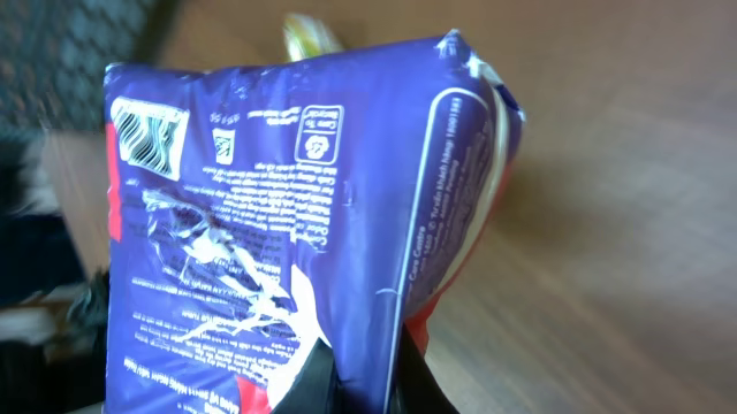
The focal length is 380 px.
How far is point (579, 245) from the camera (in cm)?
20.5
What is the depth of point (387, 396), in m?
0.069
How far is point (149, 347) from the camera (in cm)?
10.9
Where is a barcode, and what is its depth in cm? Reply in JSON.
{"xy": [150, 124], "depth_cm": 10.3}
